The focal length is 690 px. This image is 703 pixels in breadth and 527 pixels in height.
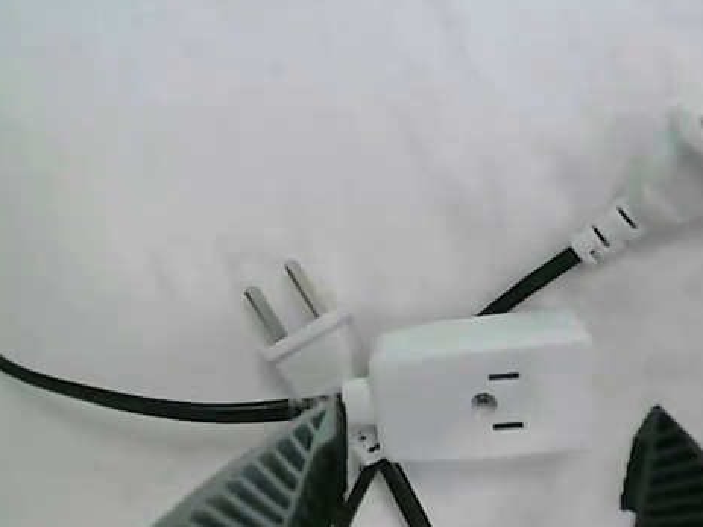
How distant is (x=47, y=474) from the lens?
17.9 centimetres

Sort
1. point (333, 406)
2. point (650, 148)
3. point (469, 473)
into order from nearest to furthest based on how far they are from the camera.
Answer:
point (333, 406)
point (650, 148)
point (469, 473)

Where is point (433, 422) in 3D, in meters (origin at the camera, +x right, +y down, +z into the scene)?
(0.017, 0.033, 0.142)

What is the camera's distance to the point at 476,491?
0.540ft

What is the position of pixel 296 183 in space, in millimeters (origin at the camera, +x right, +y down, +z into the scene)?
(-12, -18, 154)

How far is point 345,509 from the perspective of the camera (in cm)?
17.0

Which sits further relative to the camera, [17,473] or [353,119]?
[17,473]

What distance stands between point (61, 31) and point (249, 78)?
4.2 cm

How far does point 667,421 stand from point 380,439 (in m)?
0.057

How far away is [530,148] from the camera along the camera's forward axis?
14.6cm

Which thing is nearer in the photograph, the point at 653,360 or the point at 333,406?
the point at 333,406

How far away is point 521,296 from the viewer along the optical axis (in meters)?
0.152

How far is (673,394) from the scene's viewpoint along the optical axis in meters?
0.155

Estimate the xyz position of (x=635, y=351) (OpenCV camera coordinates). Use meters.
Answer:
(0.064, 0.020, 0.153)

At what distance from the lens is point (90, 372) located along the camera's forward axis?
17.1 centimetres

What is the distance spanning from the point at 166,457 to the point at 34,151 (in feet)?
0.261

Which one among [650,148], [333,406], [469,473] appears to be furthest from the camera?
[469,473]

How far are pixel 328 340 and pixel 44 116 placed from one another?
0.081m

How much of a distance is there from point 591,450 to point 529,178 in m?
0.065

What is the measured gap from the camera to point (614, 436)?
0.158 m

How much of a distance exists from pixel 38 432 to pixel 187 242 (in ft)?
0.214

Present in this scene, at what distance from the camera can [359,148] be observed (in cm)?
15.1
